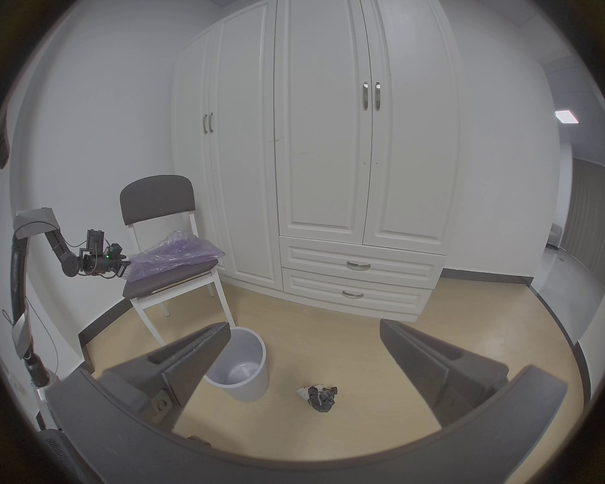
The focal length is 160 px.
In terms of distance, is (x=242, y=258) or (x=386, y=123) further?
(x=242, y=258)

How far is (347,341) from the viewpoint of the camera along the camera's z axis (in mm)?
720

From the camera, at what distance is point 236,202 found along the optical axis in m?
0.816

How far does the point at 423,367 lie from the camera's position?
0.048 m

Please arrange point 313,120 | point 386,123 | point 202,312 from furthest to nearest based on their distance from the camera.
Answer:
point 202,312 → point 313,120 → point 386,123

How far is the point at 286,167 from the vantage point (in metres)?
0.664

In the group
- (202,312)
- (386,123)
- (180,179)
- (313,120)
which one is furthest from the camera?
(202,312)

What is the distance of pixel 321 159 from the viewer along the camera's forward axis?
1.998ft

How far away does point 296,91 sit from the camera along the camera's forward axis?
0.517 meters

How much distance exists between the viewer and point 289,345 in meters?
0.707

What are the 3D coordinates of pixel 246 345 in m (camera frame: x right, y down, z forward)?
(-0.220, 0.401, 0.554)

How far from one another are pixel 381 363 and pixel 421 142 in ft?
3.020

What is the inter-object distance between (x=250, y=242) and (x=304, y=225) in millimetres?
337

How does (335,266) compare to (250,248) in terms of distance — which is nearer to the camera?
(335,266)

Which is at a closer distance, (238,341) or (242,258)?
(238,341)

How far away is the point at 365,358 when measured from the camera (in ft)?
2.040

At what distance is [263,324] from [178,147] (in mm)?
1213

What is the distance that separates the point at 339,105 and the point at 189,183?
2.623 feet

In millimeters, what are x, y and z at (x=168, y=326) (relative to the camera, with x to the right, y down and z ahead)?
(-796, 494, 725)

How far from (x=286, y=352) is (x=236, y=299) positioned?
502 mm

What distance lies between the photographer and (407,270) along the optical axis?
0.663 meters

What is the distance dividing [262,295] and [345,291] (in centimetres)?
55.2

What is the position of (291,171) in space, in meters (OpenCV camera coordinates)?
(-0.046, -0.303, 0.668)
